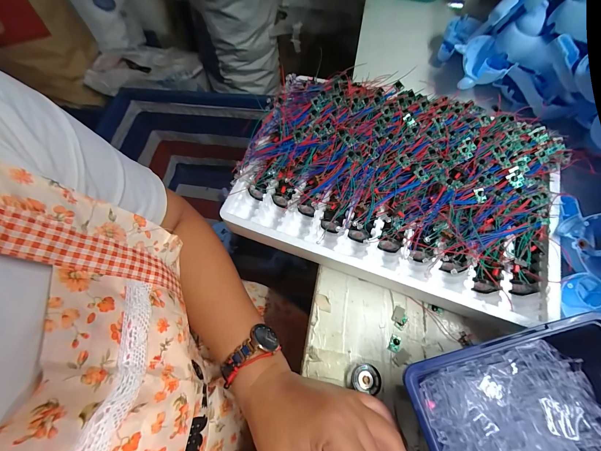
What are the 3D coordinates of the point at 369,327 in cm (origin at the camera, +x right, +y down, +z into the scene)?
(7.4, 10.8, 27.9)

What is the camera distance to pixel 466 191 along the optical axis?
27.5 centimetres

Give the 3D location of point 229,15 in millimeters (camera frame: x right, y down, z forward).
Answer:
(-207, -611, 769)

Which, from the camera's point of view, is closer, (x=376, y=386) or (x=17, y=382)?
(x=17, y=382)

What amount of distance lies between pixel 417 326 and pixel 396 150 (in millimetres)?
193

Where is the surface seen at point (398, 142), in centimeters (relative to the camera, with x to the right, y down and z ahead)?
(11.2, -9.4, 30.0)

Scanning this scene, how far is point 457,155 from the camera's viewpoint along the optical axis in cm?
28.8

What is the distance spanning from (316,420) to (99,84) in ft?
4.169

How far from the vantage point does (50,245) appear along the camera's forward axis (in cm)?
13.7

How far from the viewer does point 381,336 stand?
0.275 m

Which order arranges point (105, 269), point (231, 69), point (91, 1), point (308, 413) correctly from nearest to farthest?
point (105, 269)
point (308, 413)
point (231, 69)
point (91, 1)

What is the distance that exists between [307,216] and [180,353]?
0.199 metres

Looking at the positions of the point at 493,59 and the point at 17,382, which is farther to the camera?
the point at 493,59

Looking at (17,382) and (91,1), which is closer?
(17,382)

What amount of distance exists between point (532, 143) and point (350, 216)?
21.0 centimetres

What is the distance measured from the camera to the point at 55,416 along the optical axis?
0.118 metres

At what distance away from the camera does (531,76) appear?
348mm

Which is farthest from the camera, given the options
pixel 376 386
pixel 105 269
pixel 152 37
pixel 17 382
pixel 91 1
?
pixel 152 37

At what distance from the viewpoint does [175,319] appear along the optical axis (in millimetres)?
180

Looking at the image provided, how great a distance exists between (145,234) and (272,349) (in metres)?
0.146

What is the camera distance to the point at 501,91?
38.3 centimetres

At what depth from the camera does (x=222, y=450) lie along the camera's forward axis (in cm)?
24.2

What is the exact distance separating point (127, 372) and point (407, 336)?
247 millimetres
